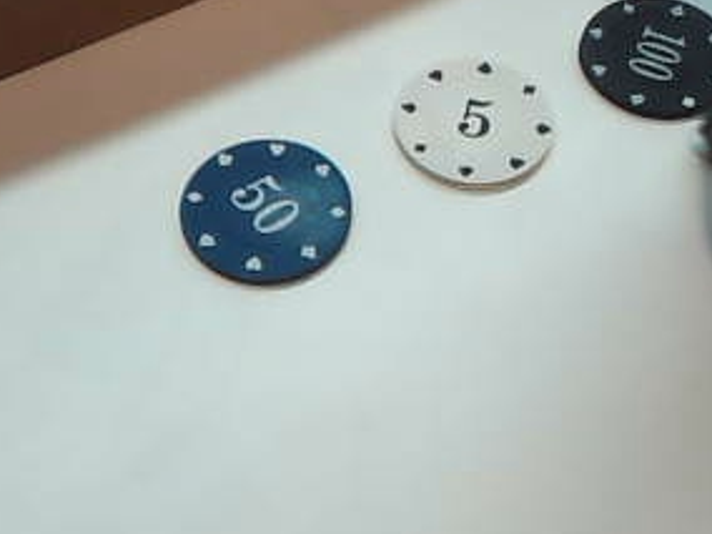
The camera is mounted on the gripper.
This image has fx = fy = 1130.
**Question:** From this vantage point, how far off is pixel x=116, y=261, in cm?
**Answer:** Approximately 24.8 cm.

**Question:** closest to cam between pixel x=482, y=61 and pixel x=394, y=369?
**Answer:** Pixel x=394, y=369.

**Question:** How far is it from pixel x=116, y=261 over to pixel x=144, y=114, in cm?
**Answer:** Approximately 4.1 cm.

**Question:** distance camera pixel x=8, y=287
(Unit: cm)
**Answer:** Approximately 24.4 cm.

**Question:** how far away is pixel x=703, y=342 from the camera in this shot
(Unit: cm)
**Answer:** Approximately 23.9 cm.

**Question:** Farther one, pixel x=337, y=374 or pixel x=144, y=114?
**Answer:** Pixel x=144, y=114.

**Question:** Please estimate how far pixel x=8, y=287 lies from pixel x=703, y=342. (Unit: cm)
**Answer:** Approximately 14.8 cm.

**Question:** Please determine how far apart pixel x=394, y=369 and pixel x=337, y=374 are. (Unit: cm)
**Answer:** Approximately 1.2 cm.

